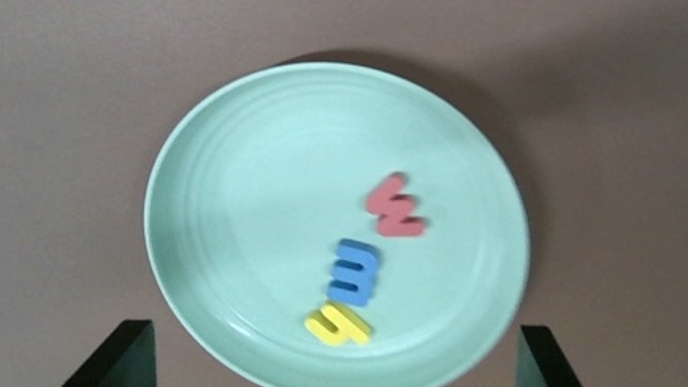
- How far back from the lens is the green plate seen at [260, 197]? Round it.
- 13 inches
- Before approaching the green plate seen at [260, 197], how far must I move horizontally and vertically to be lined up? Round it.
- left by 2 inches / up by 0 inches
